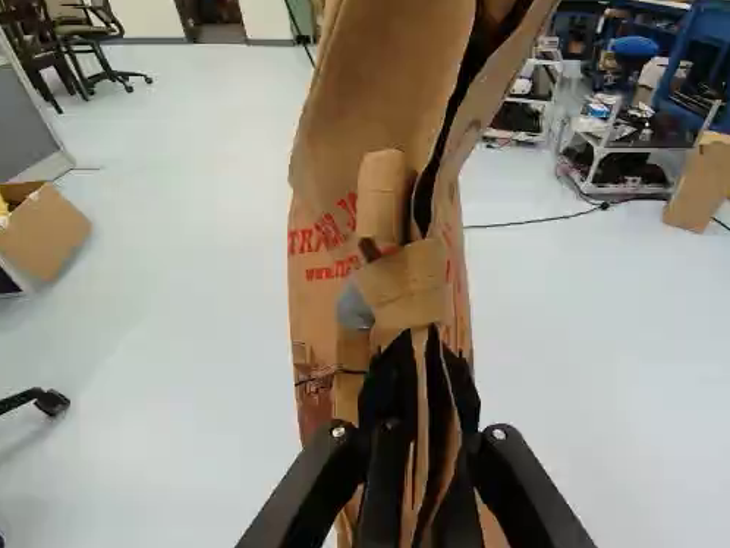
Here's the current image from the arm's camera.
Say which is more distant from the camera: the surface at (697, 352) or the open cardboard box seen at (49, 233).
the open cardboard box seen at (49, 233)

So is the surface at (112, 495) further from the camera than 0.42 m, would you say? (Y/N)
Y

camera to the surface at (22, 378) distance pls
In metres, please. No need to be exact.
1.27 m

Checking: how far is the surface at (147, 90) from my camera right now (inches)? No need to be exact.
165 in

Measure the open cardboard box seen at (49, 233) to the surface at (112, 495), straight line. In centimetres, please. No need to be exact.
119 cm

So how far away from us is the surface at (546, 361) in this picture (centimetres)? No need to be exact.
114 cm

